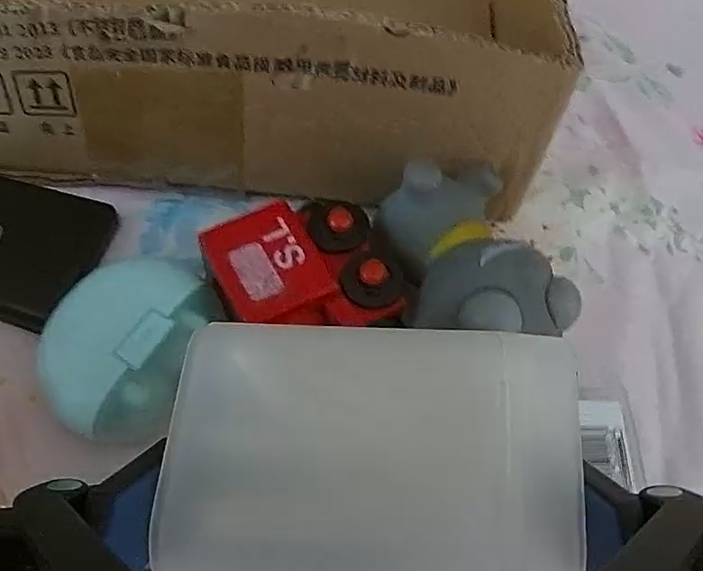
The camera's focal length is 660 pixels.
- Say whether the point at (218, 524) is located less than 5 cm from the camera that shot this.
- Nope.
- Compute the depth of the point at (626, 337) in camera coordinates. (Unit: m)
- 0.22 m, roughly.
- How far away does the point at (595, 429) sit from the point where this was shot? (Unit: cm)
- It's about 19 cm away.
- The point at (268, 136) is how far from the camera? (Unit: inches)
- Estimated at 8 in.
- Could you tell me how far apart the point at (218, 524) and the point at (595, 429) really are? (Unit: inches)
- It's about 5 in.
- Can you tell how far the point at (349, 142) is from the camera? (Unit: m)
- 0.21 m or so.
